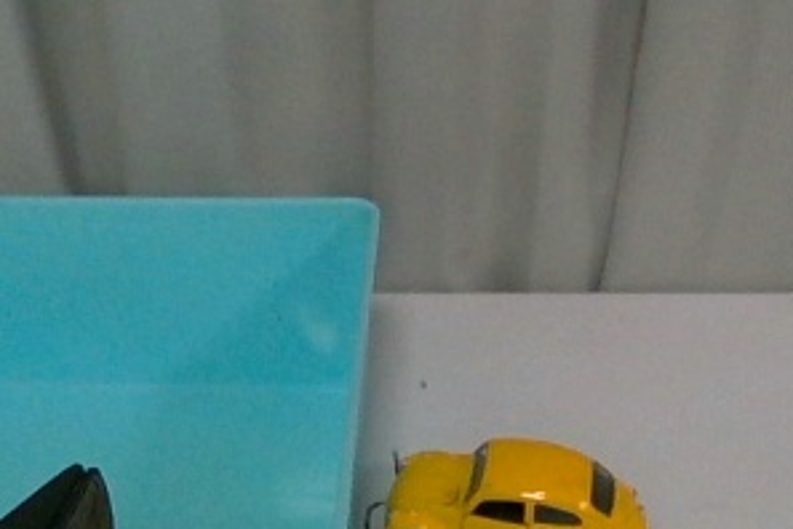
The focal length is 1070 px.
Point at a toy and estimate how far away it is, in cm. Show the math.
Pixel: (519, 503)
Endpoints: (391, 491), (646, 522)
Size in the image = √((646 - 391)² + (522 - 491)²) = 257 px
Actual size ≈ 10.4 cm
Distance from the camera = focal length × actual size / size in the image = 1070 × 10.4 / 257 = 43.3 cm
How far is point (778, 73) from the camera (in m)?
0.516
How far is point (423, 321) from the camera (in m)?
0.585
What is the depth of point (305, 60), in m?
0.523
